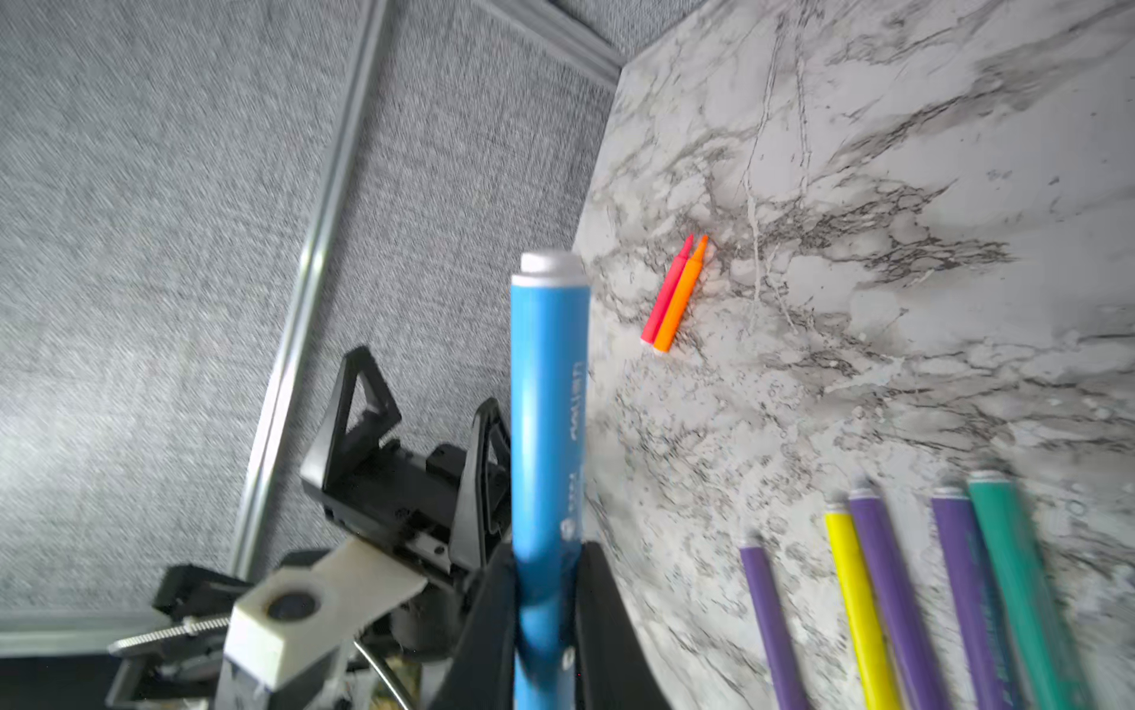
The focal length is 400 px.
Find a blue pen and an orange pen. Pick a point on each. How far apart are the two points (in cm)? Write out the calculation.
Blue pen: pixel (546, 400), depth ≈ 7.1 cm
Orange pen: pixel (680, 297), depth ≈ 41.8 cm
Gap across the image ≈ 14.7 cm
Depth gap = 41.8 − 7.1 = 34.7 cm
Total distance = √(gap across the image² + depth gap²) = √(14.7² + 34.7²) = 37.7 cm
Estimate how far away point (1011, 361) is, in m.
0.203
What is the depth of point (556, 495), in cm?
7.4
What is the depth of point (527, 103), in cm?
71.0
